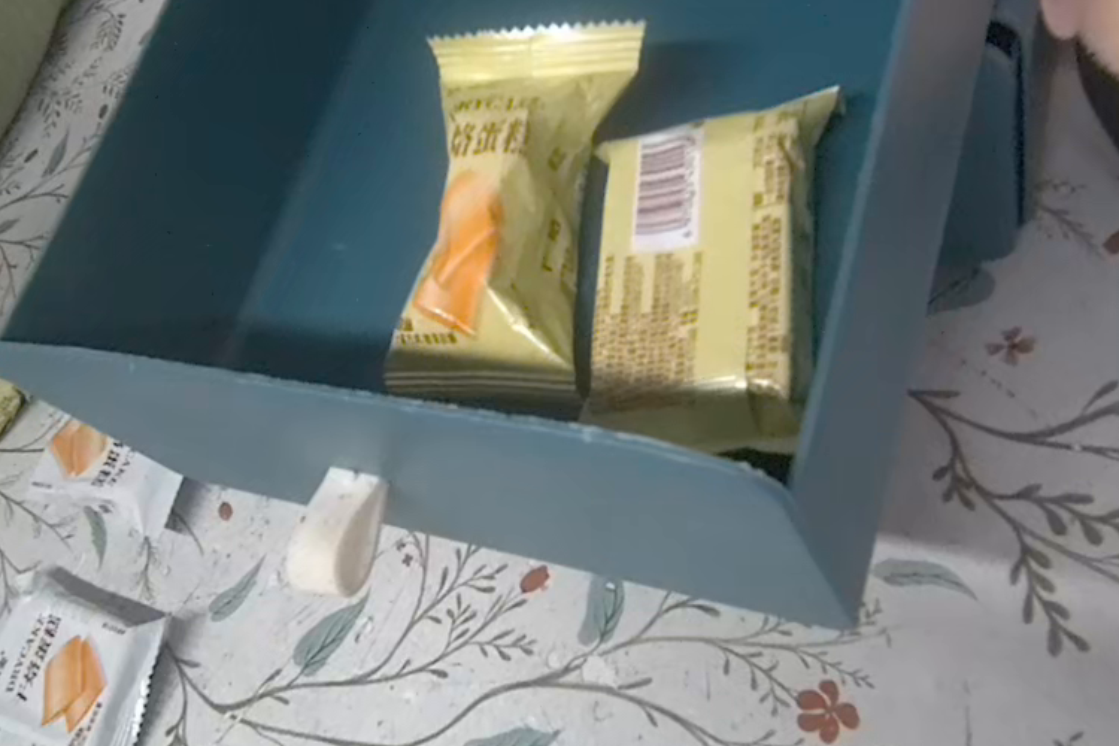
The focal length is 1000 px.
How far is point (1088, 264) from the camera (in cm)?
26.5
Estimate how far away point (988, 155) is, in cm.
24.0
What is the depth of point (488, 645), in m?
0.295
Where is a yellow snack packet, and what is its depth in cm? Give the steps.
Pixel: (707, 190)
Opposite edges: (599, 252), (810, 274)
Size in the image = √((810 - 599)² + (274 - 252)²) = 212 px
True size ≈ 4.5 cm
Depth = focal length × true size / size in the image = 1000 × 4.5 / 212 = 21.2 cm
